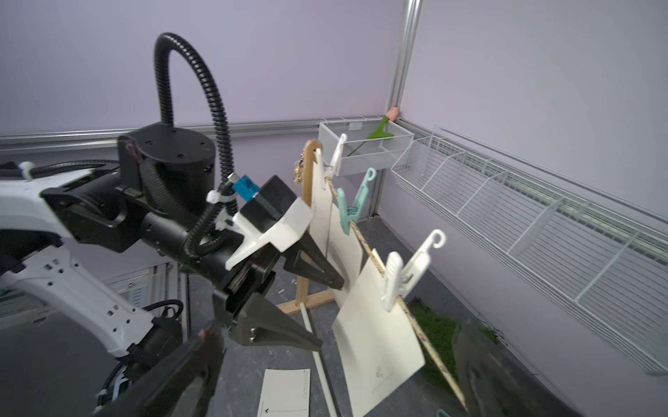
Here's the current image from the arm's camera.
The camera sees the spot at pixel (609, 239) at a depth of 0.426 metres.
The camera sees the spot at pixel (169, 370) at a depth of 0.068 metres.
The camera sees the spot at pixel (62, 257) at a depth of 0.342 metres.
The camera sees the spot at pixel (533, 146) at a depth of 0.510 metres.
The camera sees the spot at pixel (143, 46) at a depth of 0.471 metres.
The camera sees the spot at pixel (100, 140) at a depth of 0.489 metres.
